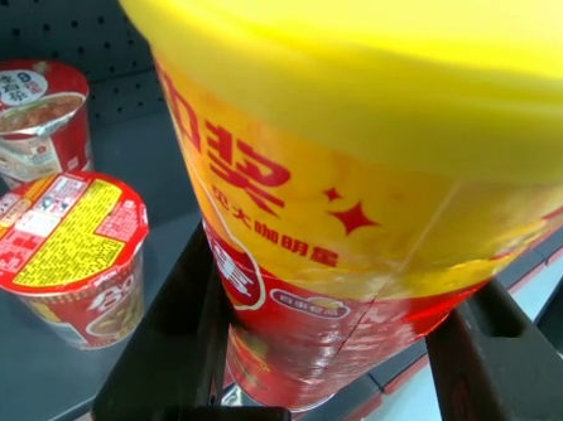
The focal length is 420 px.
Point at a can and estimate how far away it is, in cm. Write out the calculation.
Position in the image: (62, 231)
Endpoints: (30, 307), (127, 186)
Apparent size = √((127 - 30)² + (307 - 186)²) = 155 px
Physical size ≈ 8.9 cm
Distance from the camera = focal length · physical size / apparent size = 420 · 8.9 / 155 = 24.1 cm
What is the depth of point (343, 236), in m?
0.052
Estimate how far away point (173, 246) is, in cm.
36.8
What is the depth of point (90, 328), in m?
0.262
